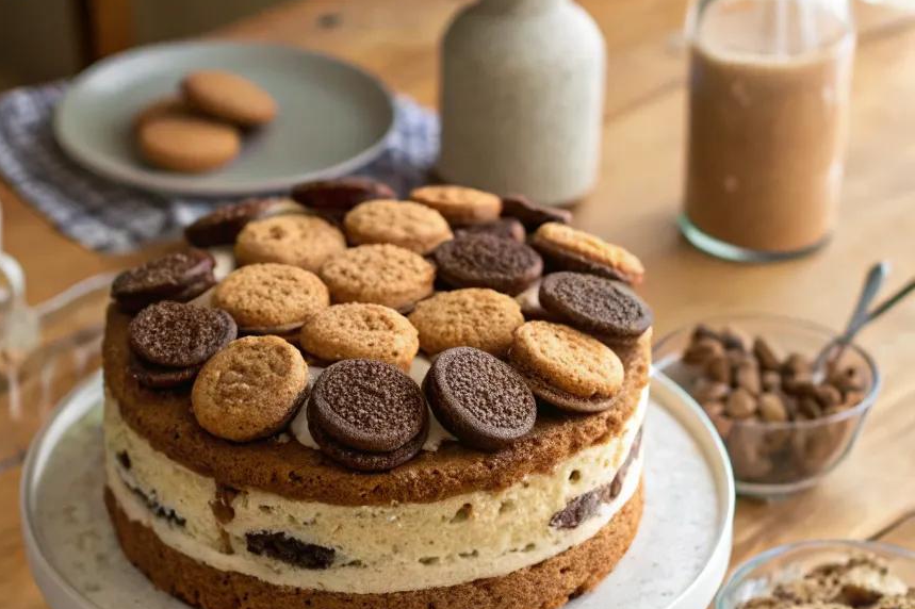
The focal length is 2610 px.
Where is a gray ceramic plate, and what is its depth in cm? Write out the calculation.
Pixel: (271, 155)
Edges: (55, 116), (392, 116)
Apparent size = 392 - 55 = 337 px
Physical size: about 19.5 cm
Depth = focal length * physical size / apparent size = 2610 * 19.5 / 337 = 151.0 cm
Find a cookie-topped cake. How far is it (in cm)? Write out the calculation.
Pixel: (379, 413)
Edges: (109, 433), (643, 394)
Apparent size = sqrt((643 - 109)^2 + (433 - 394)^2) = 535 px
Physical size: about 21.3 cm
Depth = focal length * physical size / apparent size = 2610 * 21.3 / 535 = 103.9 cm
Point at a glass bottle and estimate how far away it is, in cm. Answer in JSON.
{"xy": [771, 58], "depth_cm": 133.3}
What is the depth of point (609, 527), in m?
1.059
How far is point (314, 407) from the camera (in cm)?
100.8
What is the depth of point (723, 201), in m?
1.374
